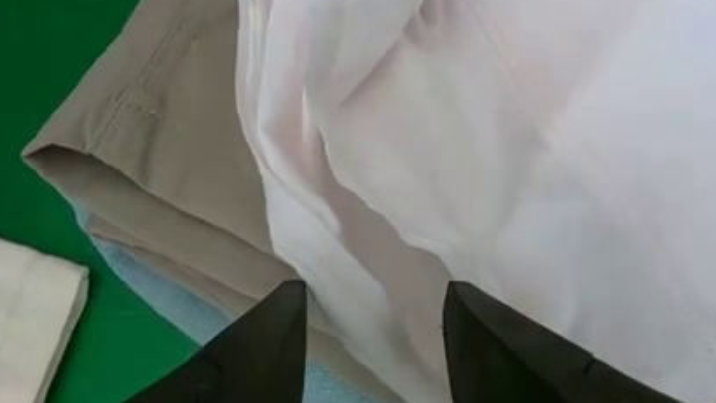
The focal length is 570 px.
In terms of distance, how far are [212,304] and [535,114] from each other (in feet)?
0.35

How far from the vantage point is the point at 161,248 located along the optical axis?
0.534ft

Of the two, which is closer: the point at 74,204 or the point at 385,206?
the point at 385,206

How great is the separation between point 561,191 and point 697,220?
3.1 centimetres

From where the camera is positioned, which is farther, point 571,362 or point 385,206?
point 385,206

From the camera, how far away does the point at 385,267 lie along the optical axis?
135 mm

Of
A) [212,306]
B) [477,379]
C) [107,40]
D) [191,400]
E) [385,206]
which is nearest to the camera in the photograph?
[191,400]

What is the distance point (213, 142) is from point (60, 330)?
0.12 metres

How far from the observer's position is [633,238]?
137mm

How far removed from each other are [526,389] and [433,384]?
0.07 metres

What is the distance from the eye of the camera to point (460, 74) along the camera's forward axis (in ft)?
0.48

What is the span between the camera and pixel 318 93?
0.447ft

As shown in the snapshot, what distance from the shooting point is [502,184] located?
0.14m

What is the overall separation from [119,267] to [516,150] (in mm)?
141

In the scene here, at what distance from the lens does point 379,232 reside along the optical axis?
13.6cm

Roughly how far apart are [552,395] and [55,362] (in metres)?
0.21

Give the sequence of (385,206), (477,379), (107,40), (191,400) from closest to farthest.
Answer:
(191,400), (477,379), (385,206), (107,40)

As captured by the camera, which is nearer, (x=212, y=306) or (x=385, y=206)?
(x=385, y=206)

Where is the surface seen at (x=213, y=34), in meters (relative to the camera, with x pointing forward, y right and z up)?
(0.173, -0.045, 0.052)

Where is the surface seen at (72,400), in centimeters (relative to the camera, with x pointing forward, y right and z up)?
(21.9, -11.6, -8.1)

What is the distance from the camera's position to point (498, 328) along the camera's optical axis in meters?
0.08

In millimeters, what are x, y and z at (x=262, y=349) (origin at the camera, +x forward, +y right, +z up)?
(74, -13, -20)

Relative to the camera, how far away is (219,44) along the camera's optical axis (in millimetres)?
172
